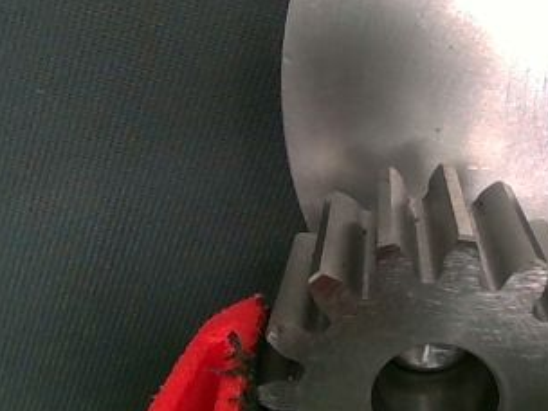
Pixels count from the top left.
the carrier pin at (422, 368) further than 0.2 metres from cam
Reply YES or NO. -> NO
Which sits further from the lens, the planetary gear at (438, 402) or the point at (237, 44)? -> the point at (237, 44)
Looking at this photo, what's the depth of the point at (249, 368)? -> approx. 0.08 metres
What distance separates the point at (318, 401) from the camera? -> approx. 0.08 metres
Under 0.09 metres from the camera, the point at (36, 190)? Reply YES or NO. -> NO
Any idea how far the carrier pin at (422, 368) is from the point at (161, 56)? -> approx. 0.06 metres
